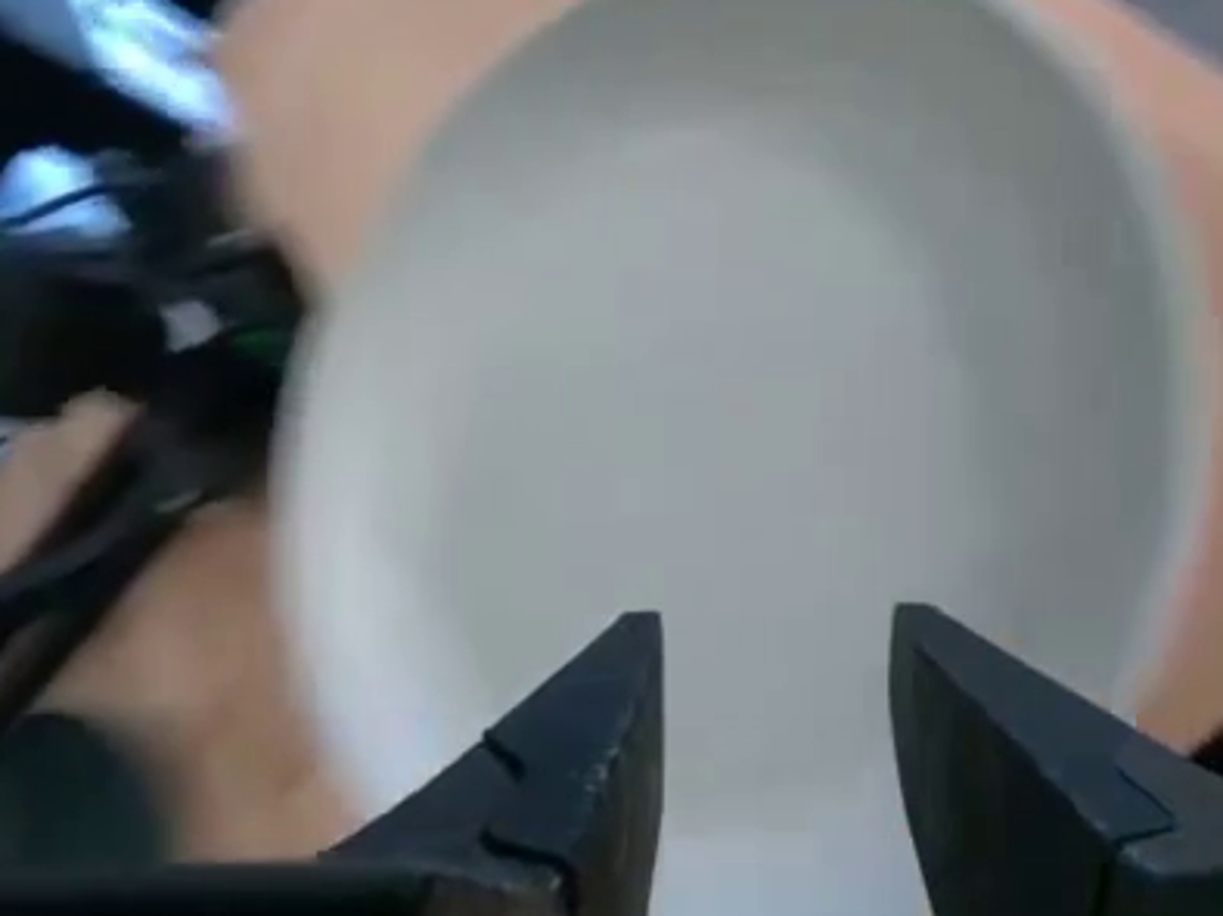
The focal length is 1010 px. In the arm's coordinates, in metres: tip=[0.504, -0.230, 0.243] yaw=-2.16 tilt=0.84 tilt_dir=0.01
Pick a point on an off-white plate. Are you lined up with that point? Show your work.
Off-white plate: at (749, 380)
Where the gripper would land if lowered vertically: (1007, 709)
Offset right in the picture ≈ -0.046 m
Offset up in the picture ≈ 0.071 m
Picture right, in the arm's axes = (cos(yaw), sin(yaw)) = (cos(-2.16), sin(-2.16)) = (-0.556, -0.831)
Picture up, in the arm's axes = (-sin(yaw), cos(yaw)) = (0.831, -0.556)
Move = offset right × picture right + offset up × picture up = -0.046 × (-0.556, -0.831) + 0.071 × (0.831, -0.556) = (0.085, -0.001) m
Goal = tip + move = (0.504, -0.230) + (0.085, -0.001) = (0.589, -0.231) m
Length of the move = √(0.085² + (-0.001)²) = 0.085 m
Lined up (within 0.02 m)? 0.085 ≥ 0.02, so no
